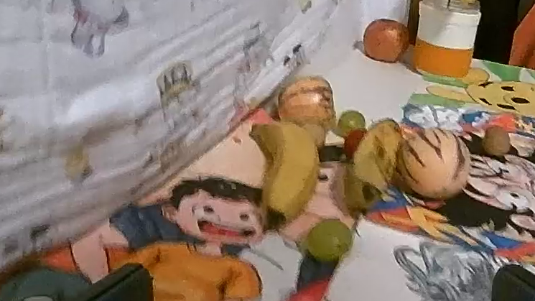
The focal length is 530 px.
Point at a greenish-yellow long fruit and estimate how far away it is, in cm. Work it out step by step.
Location: (286, 145)
Endpoints: (265, 176), (319, 167)
Size in the image = √((319 - 265)² + (176 - 167)²) = 55 px
Actual size ≈ 3.7 cm
Depth = focal length · actual size / size in the image = 530 · 3.7 / 55 = 35.7 cm
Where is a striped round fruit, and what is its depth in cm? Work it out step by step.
Location: (430, 158)
Endpoints: (397, 159), (469, 167)
Size in the image = √((469 - 397)² + (167 - 159)²) = 72 px
Actual size ≈ 5.2 cm
Depth = focal length · actual size / size in the image = 530 · 5.2 / 72 = 38.3 cm
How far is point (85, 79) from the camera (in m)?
0.225
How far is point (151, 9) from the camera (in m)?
0.259
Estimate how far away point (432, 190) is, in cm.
37.2
